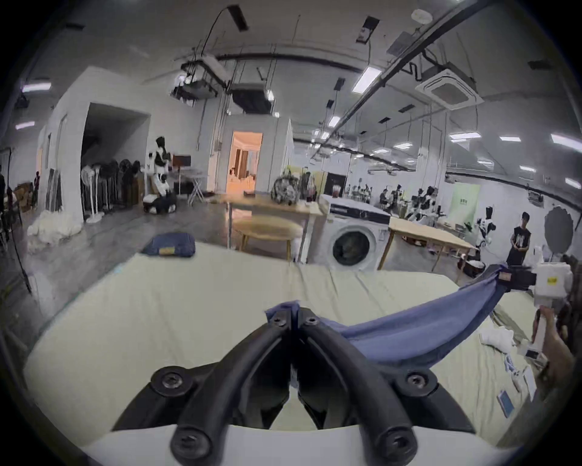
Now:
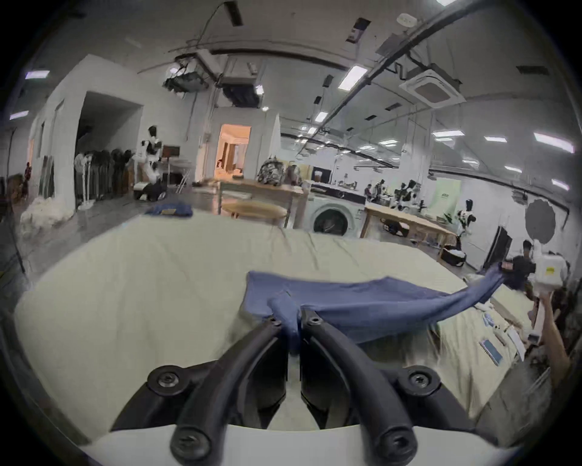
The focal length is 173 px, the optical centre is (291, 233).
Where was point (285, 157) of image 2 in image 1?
[299, 162]
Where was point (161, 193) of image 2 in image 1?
[171, 206]
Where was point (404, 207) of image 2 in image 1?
[422, 215]
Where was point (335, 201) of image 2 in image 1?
[357, 222]
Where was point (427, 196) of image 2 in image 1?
[445, 201]
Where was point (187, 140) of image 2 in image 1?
[198, 149]
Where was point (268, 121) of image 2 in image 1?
[280, 127]
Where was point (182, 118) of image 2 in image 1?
[191, 126]
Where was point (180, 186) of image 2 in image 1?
[192, 196]
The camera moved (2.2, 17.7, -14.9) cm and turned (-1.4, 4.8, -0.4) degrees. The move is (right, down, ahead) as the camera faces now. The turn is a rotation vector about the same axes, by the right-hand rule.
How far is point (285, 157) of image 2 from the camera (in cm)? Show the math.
Same point in image 1: (299, 162)
Lens distortion: small
Without the rotation = (299, 162) rotated by (1.4, -4.8, 0.4) degrees = (285, 157)
Parallax in x = 285 - 285 = 0 px, too small to triangulate
Estimated depth ~ 771.3 cm
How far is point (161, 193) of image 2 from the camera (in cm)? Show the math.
Same point in image 1: (171, 206)
Lens distortion: too large to triangulate
Estimated depth ~ 283.8 cm
